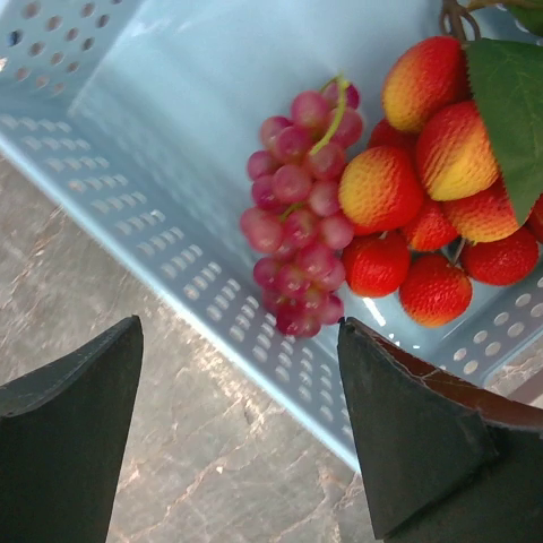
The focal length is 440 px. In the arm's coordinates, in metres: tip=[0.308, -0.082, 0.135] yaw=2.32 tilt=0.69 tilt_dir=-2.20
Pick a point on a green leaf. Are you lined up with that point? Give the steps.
Green leaf: at (527, 102)
Going straight down, the gripper lands at: (266, 268)
Offset right in the image ≈ 0.101 m
Offset up in the image ≈ 0.076 m
Image right, in the arm's axes = (cos(yaw), sin(yaw)) = (cos(2.32), sin(2.32)) = (-0.681, 0.732)
Image up, in the arm's axes = (-sin(yaw), cos(yaw)) = (-0.732, -0.681)
Move = offset right * image right + offset up * image up = 0.101 * (-0.681, 0.732) + 0.076 * (-0.732, -0.681) = (-0.124, 0.022) m
New position = tip + move = (0.308, -0.082) + (-0.124, 0.022) = (0.184, -0.060) m
Distance to move = sqrt((-0.124)^2 + 0.022^2) = 0.126 m
Lined up (within 0.02 m)? 0.126 >= 0.02, so no
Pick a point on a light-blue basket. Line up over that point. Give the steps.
Light-blue basket: at (109, 147)
Going straight down, the gripper lands at: (266, 268)
Offset right in the image ≈ -0.100 m
Offset up in the image ≈ 0.066 m
Image right, in the arm's axes = (cos(yaw), sin(yaw)) = (cos(2.32), sin(2.32)) = (-0.681, 0.732)
Image up, in the arm's axes = (-sin(yaw), cos(yaw)) = (-0.732, -0.681)
Move = offset right * image right + offset up * image up = -0.100 * (-0.681, 0.732) + 0.066 * (-0.732, -0.681) = (0.020, -0.118) m
New position = tip + move = (0.308, -0.082) + (0.020, -0.118) = (0.328, -0.200) m
Distance to move = sqrt(0.020^2 + (-0.118)^2) = 0.120 m
Lined up before moving (within 0.02 m)? 0.120 >= 0.02, so no
